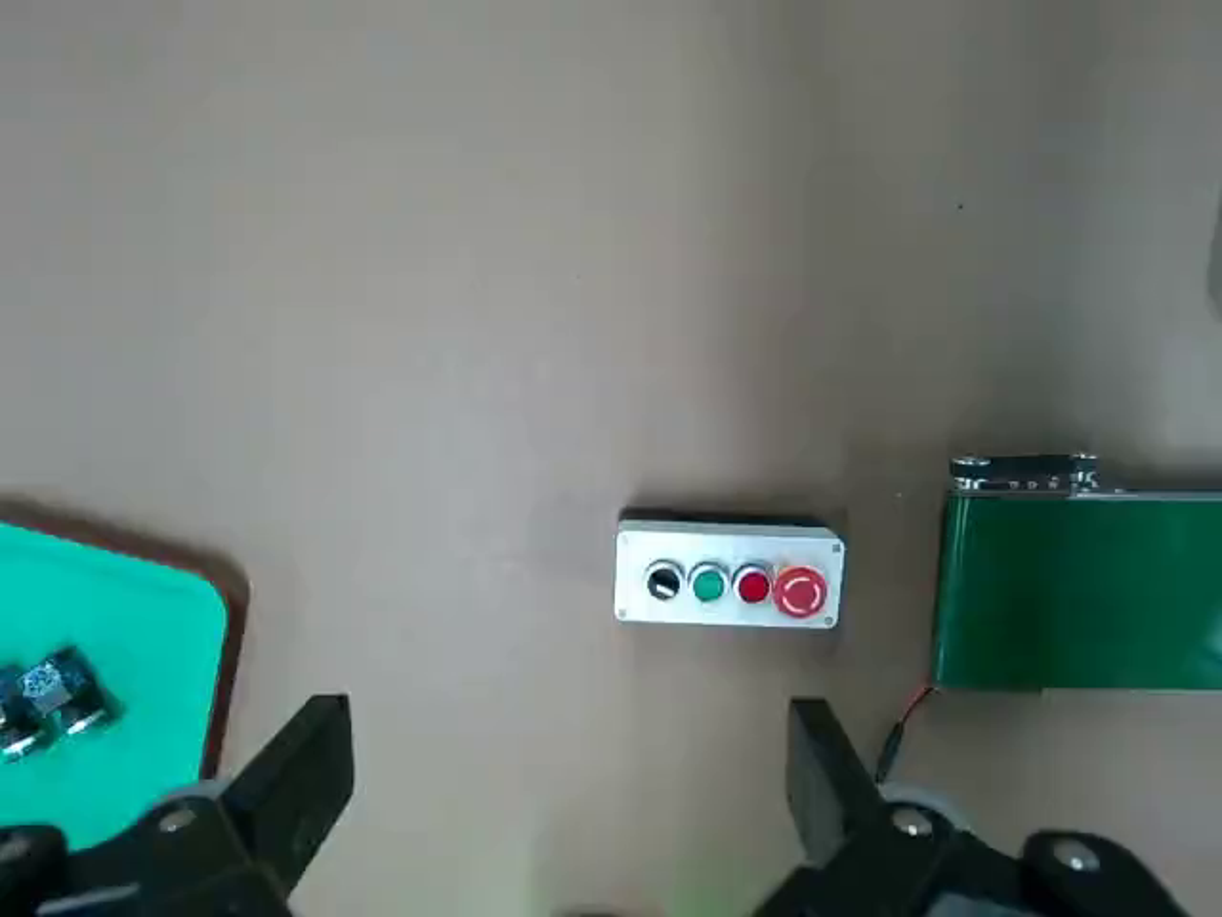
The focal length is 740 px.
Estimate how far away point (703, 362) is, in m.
0.591
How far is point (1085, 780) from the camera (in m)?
0.654
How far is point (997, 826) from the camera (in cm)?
66.4
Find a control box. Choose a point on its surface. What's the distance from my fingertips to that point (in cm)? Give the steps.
Where the fingertips would meet: pixel (575, 709), depth ~ 15.6 cm
Control box: pixel (732, 572), depth ~ 55.4 cm
Ahead = object depth - fingertip depth = 55.4 - 15.6 = 39.8 cm
Right of the fingertips ~ 9.6 cm
Down from the fingertips ~ 2.6 cm
Total distance = sqrt(ahead**2 + right**2 + down**2) = sqrt(39.8**2 + 9.6**2 + 2.6**2) = 41.0 cm
